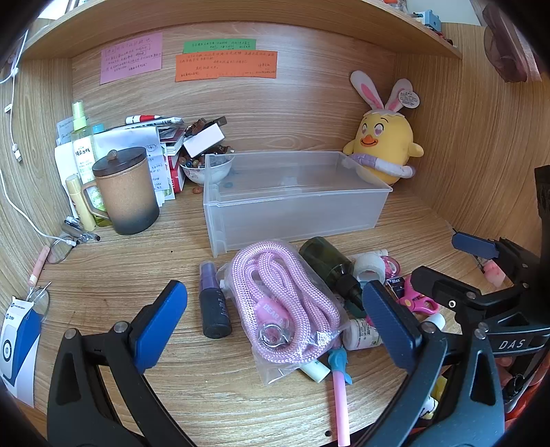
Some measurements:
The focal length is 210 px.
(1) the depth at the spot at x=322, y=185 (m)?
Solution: 0.420 meters.
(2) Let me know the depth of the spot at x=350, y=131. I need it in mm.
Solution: 481 millimeters.
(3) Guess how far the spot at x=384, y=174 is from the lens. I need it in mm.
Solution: 380 millimeters.
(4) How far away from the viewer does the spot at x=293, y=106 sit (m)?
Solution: 0.415 meters.
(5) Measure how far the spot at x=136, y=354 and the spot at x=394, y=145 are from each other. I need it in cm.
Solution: 46.8 centimeters.
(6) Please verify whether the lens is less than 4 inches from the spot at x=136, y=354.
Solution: Yes.
